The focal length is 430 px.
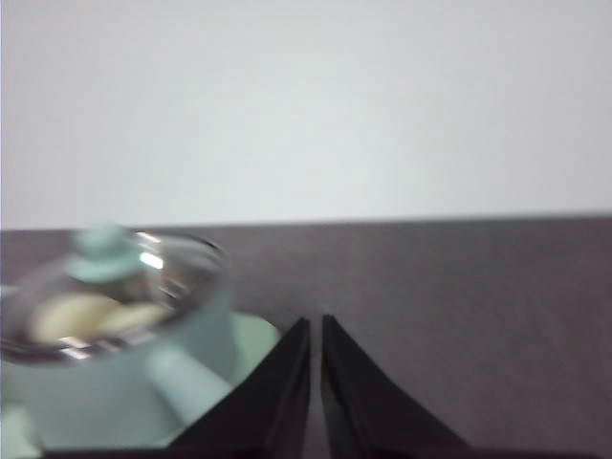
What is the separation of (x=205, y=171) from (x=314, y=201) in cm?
21.2

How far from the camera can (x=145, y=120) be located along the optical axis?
0.79 metres

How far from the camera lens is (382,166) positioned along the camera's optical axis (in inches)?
28.24

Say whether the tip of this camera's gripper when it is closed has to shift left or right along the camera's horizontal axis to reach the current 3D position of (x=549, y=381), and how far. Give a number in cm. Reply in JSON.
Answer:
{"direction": "right", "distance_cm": 19.9}

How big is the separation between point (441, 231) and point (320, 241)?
0.19m

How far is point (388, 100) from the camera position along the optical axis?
2.226 feet

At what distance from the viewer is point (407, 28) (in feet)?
2.09

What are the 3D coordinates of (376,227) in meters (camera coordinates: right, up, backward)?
(0.105, 0.002, -0.719)

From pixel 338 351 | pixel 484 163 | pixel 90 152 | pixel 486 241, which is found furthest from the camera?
pixel 90 152

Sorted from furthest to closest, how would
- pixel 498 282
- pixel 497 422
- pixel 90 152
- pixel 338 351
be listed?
pixel 90 152 > pixel 498 282 > pixel 497 422 > pixel 338 351

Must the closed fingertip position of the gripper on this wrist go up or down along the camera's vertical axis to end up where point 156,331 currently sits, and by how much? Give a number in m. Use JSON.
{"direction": "down", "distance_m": 0.032}

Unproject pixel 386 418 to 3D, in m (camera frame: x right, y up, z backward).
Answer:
(0.012, -0.032, -0.073)

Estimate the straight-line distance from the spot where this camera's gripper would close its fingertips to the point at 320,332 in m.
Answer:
0.36

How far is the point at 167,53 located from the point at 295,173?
293 millimetres

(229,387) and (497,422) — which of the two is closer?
(229,387)

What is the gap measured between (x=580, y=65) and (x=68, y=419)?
2.324ft

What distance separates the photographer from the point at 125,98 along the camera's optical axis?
781mm

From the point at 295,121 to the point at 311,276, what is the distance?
282mm

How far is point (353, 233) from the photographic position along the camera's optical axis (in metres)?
0.70

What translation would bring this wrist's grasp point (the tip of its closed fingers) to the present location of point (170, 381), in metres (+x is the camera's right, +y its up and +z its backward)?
(-0.084, -0.059, -0.129)

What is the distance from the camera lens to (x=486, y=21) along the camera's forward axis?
61.0 cm

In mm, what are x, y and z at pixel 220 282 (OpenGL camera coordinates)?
(-65, -38, -302)

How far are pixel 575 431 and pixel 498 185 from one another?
43.4cm

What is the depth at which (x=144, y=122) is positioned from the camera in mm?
791

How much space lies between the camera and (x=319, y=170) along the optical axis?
2.453ft

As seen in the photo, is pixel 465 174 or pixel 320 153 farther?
pixel 320 153
